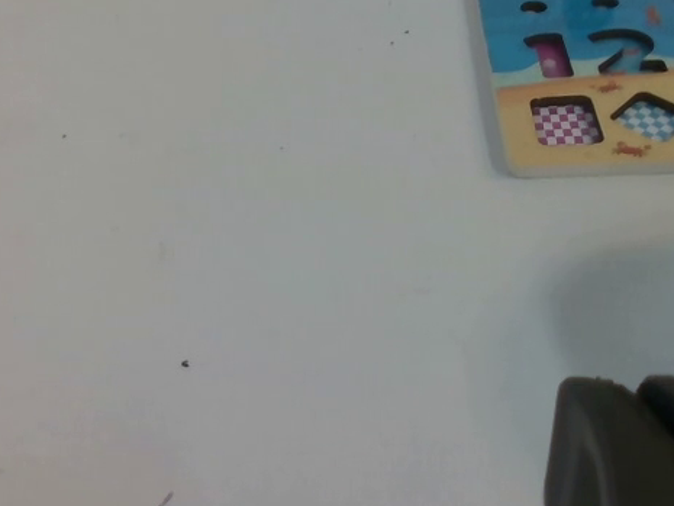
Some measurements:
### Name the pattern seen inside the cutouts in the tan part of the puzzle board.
Checkered

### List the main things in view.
A puzzle board, a white surface and dark gripper fingers

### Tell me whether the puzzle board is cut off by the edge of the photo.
Yes, the puzzle board runs out of the photo.

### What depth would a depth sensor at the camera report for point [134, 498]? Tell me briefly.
Looks like 0.277m.

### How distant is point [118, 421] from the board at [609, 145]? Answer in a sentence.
They're about 0.224m apart.

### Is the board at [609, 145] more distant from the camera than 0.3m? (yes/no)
yes

